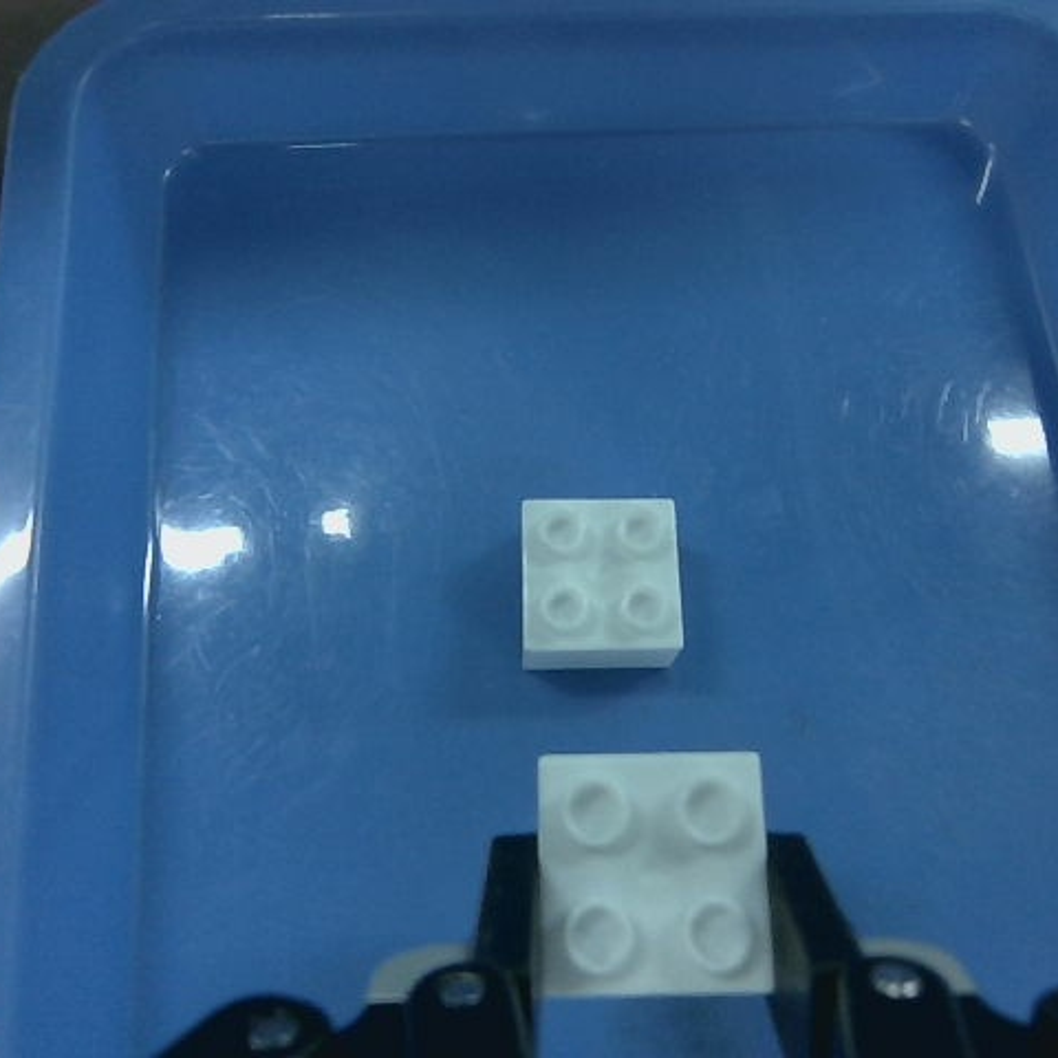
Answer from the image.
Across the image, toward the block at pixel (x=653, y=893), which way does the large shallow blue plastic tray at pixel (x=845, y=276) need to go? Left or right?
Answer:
left
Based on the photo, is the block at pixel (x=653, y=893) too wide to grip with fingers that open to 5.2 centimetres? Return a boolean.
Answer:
false
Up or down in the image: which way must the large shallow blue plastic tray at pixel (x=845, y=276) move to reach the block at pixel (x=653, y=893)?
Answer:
down
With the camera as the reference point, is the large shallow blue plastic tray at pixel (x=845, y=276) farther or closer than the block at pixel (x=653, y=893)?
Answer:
farther
